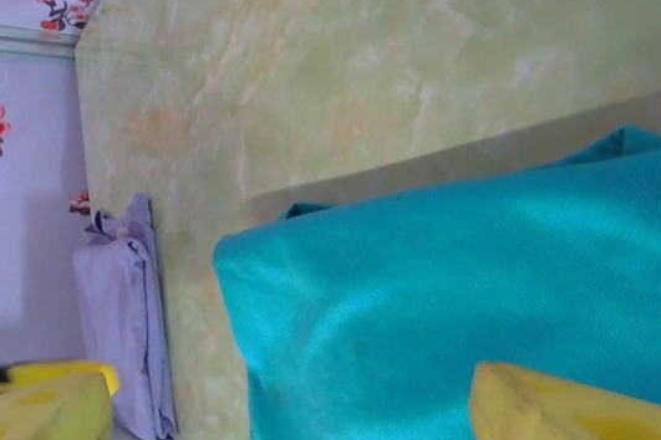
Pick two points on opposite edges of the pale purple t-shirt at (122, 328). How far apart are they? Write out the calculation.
Actual size ≈ 23.1 cm
Opposite edges: (110, 217), (135, 436)
Apparent size = √((135 - 110)² + (436 - 217)²) = 220 px
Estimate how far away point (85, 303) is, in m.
0.56
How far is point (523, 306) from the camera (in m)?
0.15
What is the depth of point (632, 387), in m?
0.13
